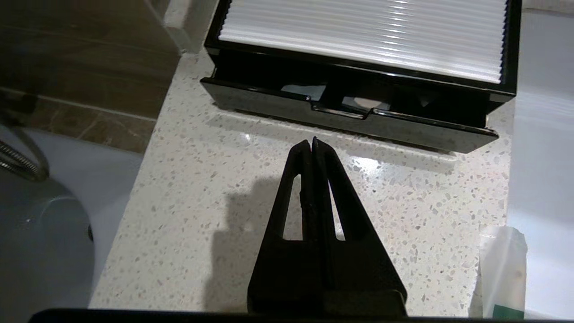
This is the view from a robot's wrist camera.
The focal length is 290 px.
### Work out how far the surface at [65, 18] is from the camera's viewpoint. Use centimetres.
27.6 centimetres

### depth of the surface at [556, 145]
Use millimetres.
357 millimetres

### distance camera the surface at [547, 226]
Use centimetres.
31.0 centimetres

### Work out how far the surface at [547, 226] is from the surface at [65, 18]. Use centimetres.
53.4 centimetres

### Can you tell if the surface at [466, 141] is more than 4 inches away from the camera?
yes

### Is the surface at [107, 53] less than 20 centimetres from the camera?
no

